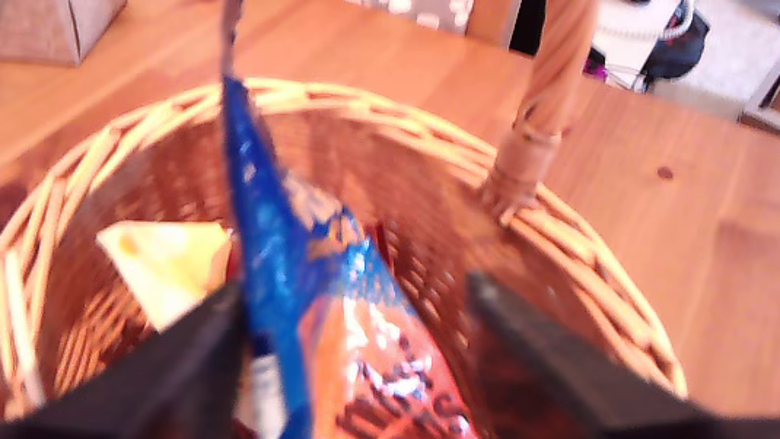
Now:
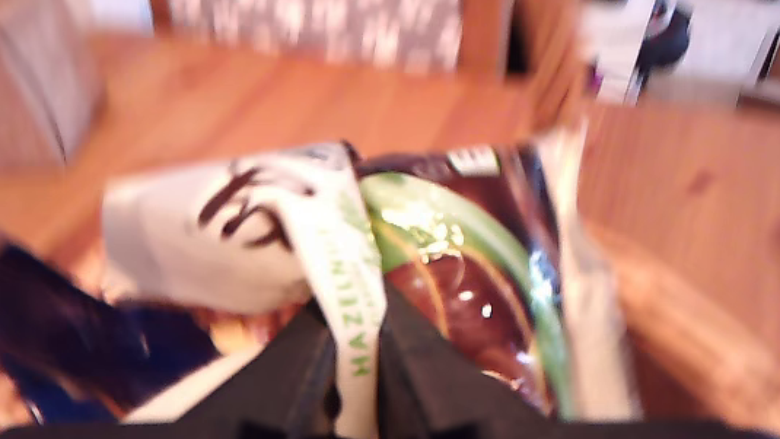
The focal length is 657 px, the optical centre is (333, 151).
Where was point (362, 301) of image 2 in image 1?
moved
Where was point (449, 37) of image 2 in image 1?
[461, 2]
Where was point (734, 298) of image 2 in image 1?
[668, 276]
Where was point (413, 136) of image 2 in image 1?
[409, 89]
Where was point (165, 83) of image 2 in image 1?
[184, 2]
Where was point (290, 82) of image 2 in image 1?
[304, 20]
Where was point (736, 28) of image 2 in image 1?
[752, 50]
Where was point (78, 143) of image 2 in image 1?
[93, 43]
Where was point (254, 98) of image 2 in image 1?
[267, 30]
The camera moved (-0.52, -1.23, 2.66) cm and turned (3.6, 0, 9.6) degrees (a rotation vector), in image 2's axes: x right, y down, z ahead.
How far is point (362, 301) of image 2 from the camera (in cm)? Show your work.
Match in image 1: it moved, so can't triangulate
Depth ≈ 10.5 cm
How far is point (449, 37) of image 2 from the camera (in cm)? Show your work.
Match in image 1: (461, 2)
Lens distortion: small
Corrected for the turn = (461, 2) rotated by (-3.6, 0, -9.6) degrees = (436, 26)
Shift in x = 436 − 449 = -13 px
Pixels from centre = 436 − 333 = 103 px
Depth = (focal length × move right − pixels from centre × move ahead) ÷ shift = (657 × (-0.52) − 103 × 2.66) ÷ (-13) = (-341.64 − 273.98) ÷ (-13) = -615.62 ÷ (-13) = 47.4 cm
